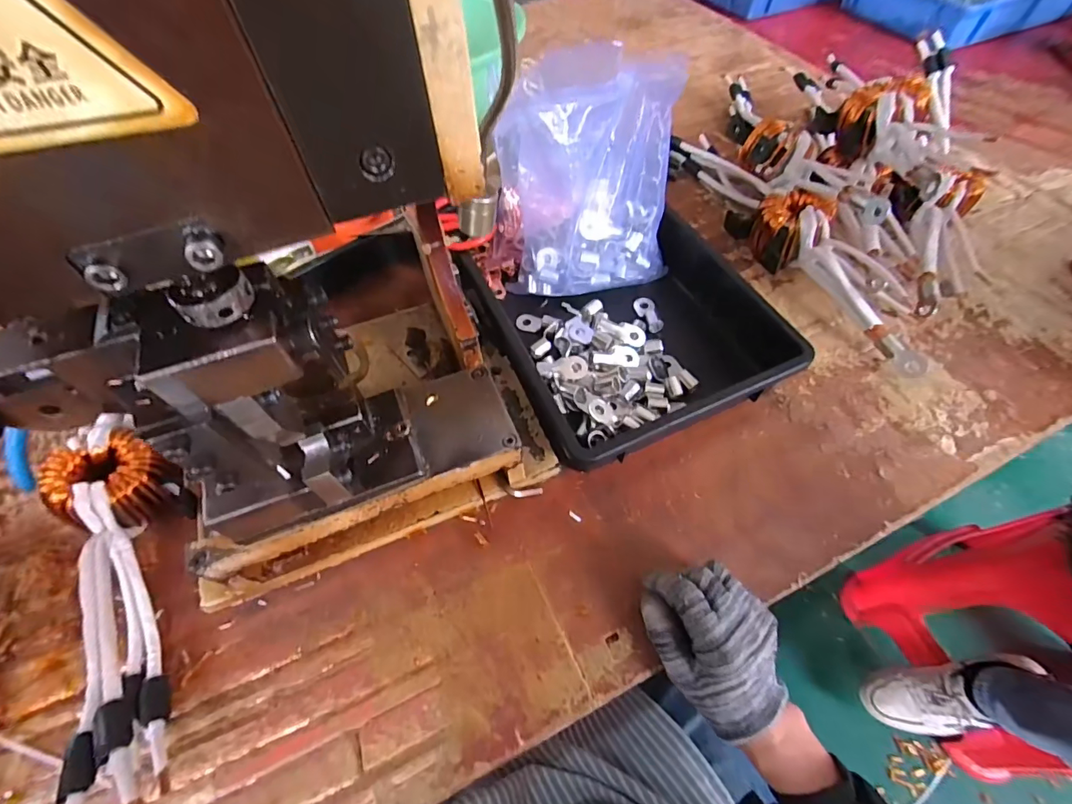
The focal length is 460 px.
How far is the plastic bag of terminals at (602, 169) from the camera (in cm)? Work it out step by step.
Endpoints: (586, 43), (586, 294)
Physical size ≈ 24.9 cm
Apparent size = 294 − 43 = 251 px
Depth = focal length × physical size ÷ apparent size = 460 × 24.9 ÷ 251 = 45.6 cm
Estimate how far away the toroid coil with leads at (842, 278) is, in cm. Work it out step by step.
Endpoints: (728, 209), (928, 363)
Physical size ≈ 28.1 cm
Apparent size = √((928 − 728)² + (363 − 209)²) = 252 px
Depth = focal length × physical size ÷ apparent size = 460 × 28.1 ÷ 252 = 51.3 cm
